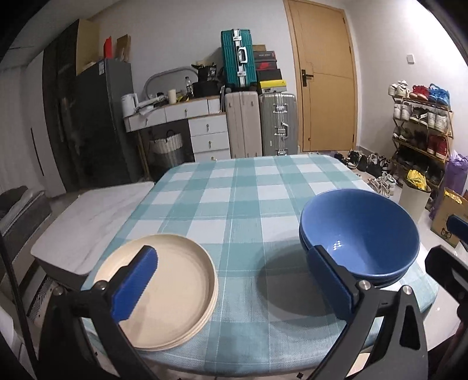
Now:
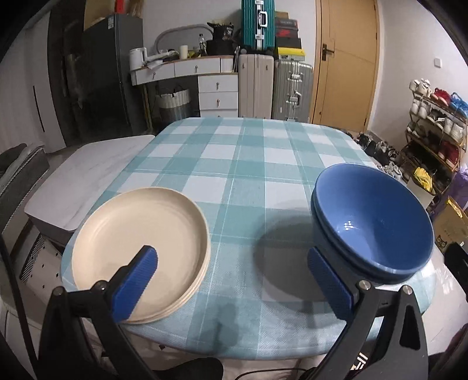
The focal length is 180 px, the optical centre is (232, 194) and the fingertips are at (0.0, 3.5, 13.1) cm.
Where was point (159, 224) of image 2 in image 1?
[170, 266]
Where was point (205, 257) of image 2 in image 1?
[214, 290]
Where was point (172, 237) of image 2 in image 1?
[182, 276]
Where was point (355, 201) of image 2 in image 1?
[342, 222]
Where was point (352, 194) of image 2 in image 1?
[338, 216]
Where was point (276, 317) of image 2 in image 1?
[283, 334]
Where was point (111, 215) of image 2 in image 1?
[124, 260]
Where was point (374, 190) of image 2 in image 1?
[359, 208]
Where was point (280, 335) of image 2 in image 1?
[289, 349]
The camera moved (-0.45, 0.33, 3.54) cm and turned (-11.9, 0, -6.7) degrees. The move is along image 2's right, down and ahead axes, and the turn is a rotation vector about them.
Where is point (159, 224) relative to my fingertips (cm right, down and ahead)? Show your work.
Match in image 1: (170, 266)
Lens distortion: too large to triangulate
Depth: about 24.4 cm
Right of the camera: about -10.5 cm
Down from the camera: about 4.4 cm
Offset = (right, down, depth) - fingertips = (-10.5, 4.4, 24.4) - (0.0, 3.5, 13.1) = (-10.5, 0.9, 11.3) cm
Is that point where the fingertips would close? no
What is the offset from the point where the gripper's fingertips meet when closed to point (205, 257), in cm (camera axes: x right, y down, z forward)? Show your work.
Match in image 1: (214, 290)
Lens distortion: too large to triangulate
Depth: about 18.9 cm
Right of the camera: about -3.0 cm
Down from the camera: about 7.1 cm
Offset = (right, down, depth) - fingertips = (-3.0, 7.1, 18.9) - (0.0, 3.5, 13.1) = (-3.0, 3.6, 5.8) cm
Is that point where the fingertips would close? no
